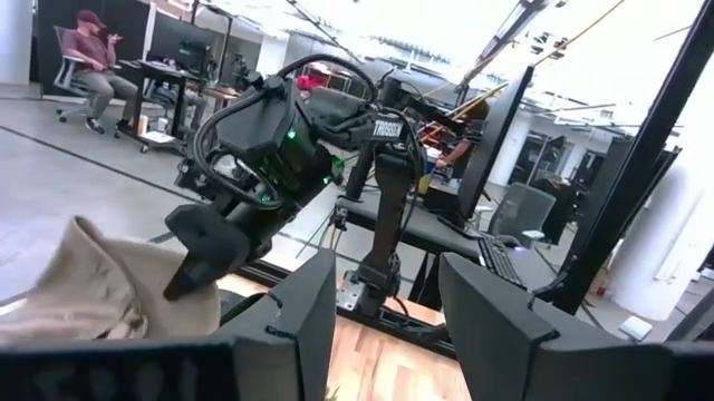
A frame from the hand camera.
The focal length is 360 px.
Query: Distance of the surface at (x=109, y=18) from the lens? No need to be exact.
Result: 3.96 m
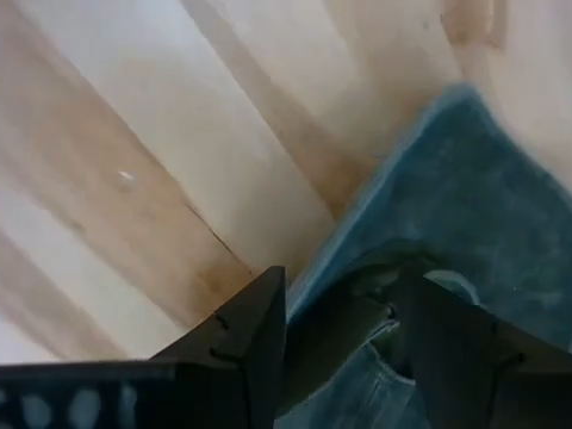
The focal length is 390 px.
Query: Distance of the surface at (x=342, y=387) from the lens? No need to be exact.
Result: 0.22 m
